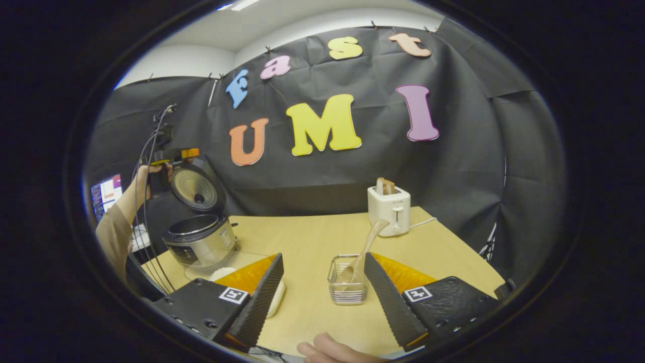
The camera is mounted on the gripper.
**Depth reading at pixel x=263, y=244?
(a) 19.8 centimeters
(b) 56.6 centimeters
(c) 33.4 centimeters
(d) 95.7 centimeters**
(b)

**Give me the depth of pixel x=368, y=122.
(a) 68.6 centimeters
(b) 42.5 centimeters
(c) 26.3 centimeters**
(a)

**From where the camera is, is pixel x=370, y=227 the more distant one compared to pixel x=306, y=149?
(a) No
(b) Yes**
(a)

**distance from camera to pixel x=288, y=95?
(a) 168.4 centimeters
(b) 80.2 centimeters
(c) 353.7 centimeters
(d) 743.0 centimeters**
(b)

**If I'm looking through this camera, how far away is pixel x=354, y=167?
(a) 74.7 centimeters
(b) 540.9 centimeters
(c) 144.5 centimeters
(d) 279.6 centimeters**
(a)

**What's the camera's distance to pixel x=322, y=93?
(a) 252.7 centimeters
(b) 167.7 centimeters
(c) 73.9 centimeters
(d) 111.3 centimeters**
(c)

